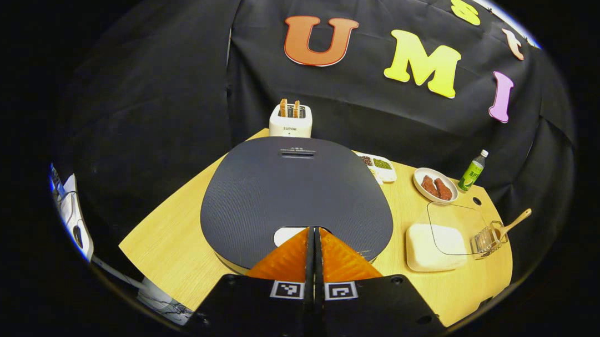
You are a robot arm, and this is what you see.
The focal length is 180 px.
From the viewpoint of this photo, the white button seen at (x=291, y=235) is 132 mm away.
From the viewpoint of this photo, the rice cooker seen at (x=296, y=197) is 164 mm away.
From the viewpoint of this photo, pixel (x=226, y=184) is 169 mm away.
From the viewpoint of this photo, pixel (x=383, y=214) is 151 mm away.
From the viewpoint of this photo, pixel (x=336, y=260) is 93 mm away.
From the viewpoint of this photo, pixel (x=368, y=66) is 548 mm away.
